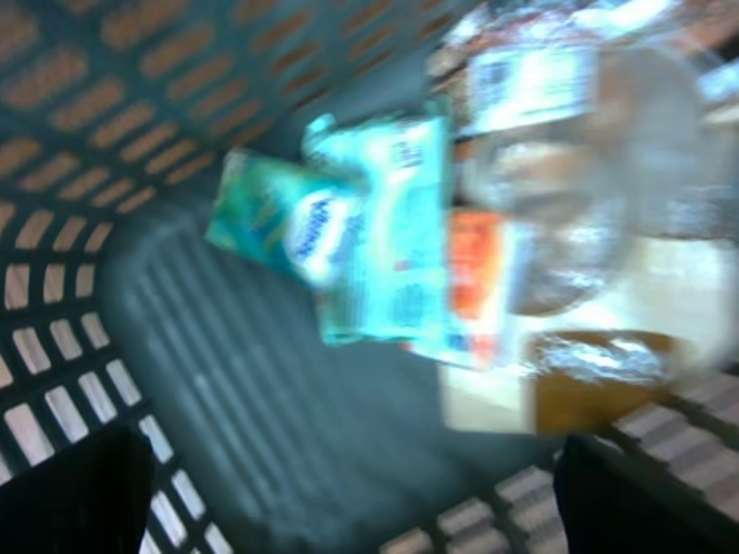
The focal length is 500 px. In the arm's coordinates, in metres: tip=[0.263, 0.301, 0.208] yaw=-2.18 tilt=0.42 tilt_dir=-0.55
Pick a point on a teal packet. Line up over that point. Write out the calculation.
Teal packet: pixel (382, 305)
Where the gripper would land: (355, 336)
Offset right in the image ≈ 0.013 m
Offset up in the image ≈ 0.016 m
Image right, in the arm's axes = (cos(yaw), sin(yaw)) = (cos(-2.18), sin(-2.18)) = (-0.572, -0.820)
Image up, in the arm's axes = (-sin(yaw), cos(yaw)) = (0.820, -0.572)
Move = offset right × image right + offset up × image up = 0.013 × (-0.572, -0.820) + 0.016 × (0.820, -0.572) = (0.006, -0.020) m
New position = tip + move = (0.263, 0.301) + (0.006, -0.020) = (0.269, 0.281) m
Distance to move = √(0.006² + (-0.020)²) = 0.021 m
Lined up before the move (within 0.02 m)? 0.021 ≥ 0.02, so no
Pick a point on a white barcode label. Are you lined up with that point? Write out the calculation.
White barcode label: pixel (533, 83)
Where the gripper would land: (355, 336)
Offset right in the image ≈ 0.084 m
Offset up in the image ≈ 0.123 m
Image right, in the arm's axes = (cos(yaw), sin(yaw)) = (cos(-2.18), sin(-2.18)) = (-0.572, -0.820)
Image up, in the arm's axes = (-sin(yaw), cos(yaw)) = (0.820, -0.572)
Move = offset right × image right + offset up × image up = 0.084 × (-0.572, -0.820) + 0.123 × (0.820, -0.572) = (0.053, -0.139) m
New position = tip + move = (0.263, 0.301) + (0.053, -0.139) = (0.316, 0.162) m
Distance to move = √(0.053² + (-0.139)²) = 0.149 m
Lined up (within 0.02 m)? 0.149 ≥ 0.02, so no
